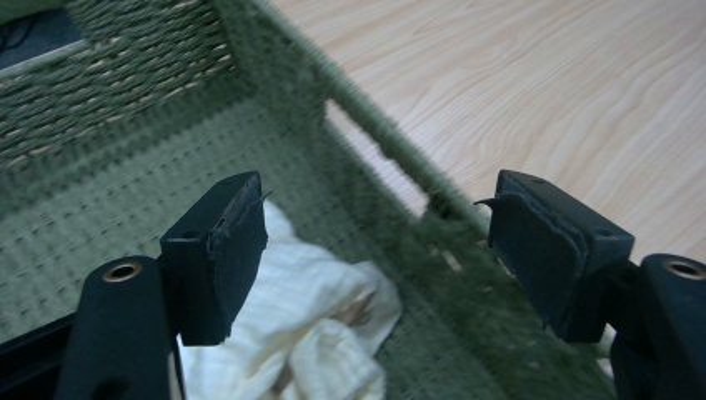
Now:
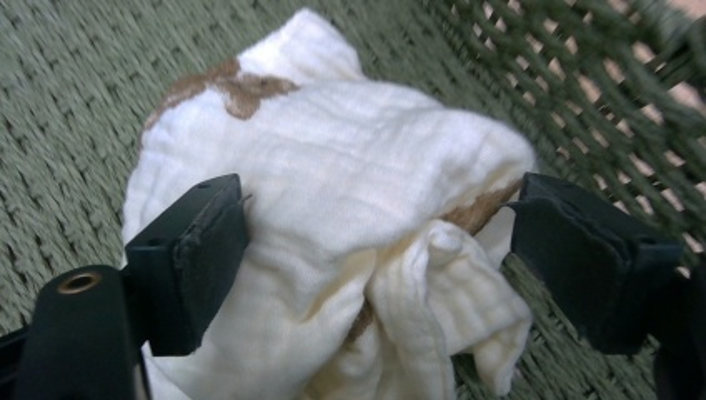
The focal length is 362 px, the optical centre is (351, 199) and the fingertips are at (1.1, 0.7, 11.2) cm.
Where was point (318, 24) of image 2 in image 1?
[268, 207]
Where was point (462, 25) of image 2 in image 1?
[353, 204]
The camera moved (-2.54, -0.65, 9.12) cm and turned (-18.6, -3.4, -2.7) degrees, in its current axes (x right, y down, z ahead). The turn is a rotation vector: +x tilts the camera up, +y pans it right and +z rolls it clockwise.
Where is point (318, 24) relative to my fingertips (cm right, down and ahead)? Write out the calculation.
Match in image 1: (268, 207)
Lens distortion: small
With the camera's turn undone = (268, 207) rotated by (18.6, 3.4, 2.7) degrees = (290, 83)
Parallax in y = 83 - 24 = 59 px
Pixels from centre = 83 - 199 = -116 px
Depth = (focal length · move down - pixels from centre · move ahead) / parallax = (362 · (-0.65) - (-116) · 9.12) / 59 = (-235.3 - (-1057.92)) / 59 = 822.62 / 59 = 13.9 cm
Right of the camera = (x - centre x) · depth / focal length = (318 - 351) · 13.9 / 362 = -1.3 cm
Down from the camera = (y - centre y) · depth / focal length = (24 - 199) · 13.9 / 362 = -6.7 cm
From the fingertips = (right, down, depth) - fingertips = (-1.3, -6.7, 13.9) - (1.1, 0.7, 11.2) = (-2.4, -7.4, 2.7) cm
If I closed now, would that point be between the fingertips? no
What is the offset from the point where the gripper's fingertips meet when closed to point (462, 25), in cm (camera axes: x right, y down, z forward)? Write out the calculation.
Match in image 1: (353, 204)
Lens distortion: small
With the camera's turn undone = (353, 204) rotated by (18.6, 3.4, 2.7) degrees = (378, 83)
Parallax in x = 378 - 462 = -84 px
Pixels from centre = 378 - 351 = 27 px
Depth = (focal length · move right - pixels from centre · move ahead) / parallax = (362 · (-2.54) - 27 · 9.12) / (-84) = (-919.48 - 246.24) / (-84) = -1165.72 / (-84) = 13.9 cm
Right of the camera = (x - centre x) · depth / focal length = (462 - 351) · 13.9 / 362 = 4.3 cm
Down from the camera = (y - centre y) · depth / focal length = (25 - 199) · 13.9 / 362 = -6.7 cm
From the fingertips = (right, down, depth) - fingertips = (4.3, -6.7, 13.9) - (1.1, 0.7, 11.2) = (3.2, -7.4, 2.7) cm
If I closed now, would that point be between the fingertips? no
